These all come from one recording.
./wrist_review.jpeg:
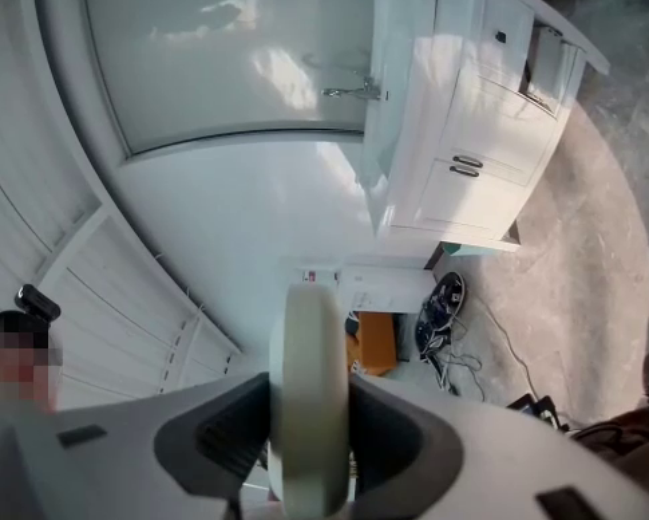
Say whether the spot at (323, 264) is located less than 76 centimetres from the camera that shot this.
no
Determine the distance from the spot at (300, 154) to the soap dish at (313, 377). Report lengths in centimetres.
120 centimetres
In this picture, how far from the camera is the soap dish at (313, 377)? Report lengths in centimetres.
9 centimetres
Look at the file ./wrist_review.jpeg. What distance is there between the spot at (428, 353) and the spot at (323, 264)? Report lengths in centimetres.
121 centimetres
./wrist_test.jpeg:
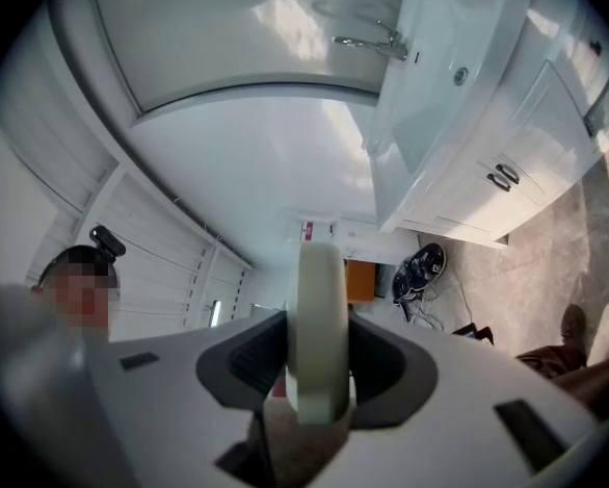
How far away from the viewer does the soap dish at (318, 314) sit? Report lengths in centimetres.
9 centimetres
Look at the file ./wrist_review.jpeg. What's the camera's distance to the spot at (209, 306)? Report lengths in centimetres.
261 centimetres
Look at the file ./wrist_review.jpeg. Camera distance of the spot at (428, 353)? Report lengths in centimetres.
154 centimetres
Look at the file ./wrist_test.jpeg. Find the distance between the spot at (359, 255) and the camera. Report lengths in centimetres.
149 centimetres
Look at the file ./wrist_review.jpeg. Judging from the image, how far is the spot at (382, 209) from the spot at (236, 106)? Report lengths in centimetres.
105 centimetres
